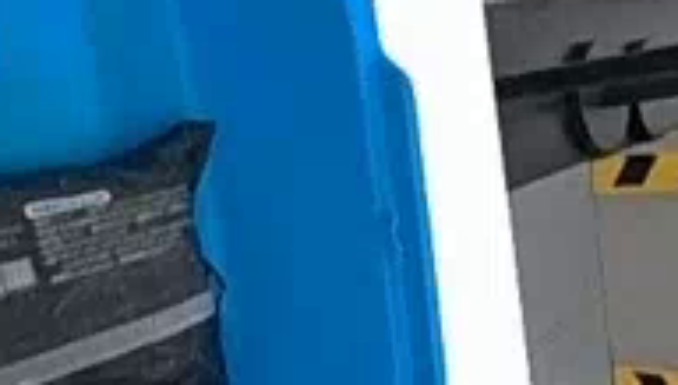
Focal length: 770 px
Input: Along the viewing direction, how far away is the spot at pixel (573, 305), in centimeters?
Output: 215.9cm.
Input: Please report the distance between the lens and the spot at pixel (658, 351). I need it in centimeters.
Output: 222.1cm.
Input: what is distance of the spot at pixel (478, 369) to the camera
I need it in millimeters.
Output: 409mm.
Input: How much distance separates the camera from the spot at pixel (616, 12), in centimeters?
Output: 244.4cm.
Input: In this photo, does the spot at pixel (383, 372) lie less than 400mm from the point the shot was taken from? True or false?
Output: True.
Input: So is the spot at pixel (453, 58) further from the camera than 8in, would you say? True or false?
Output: True.
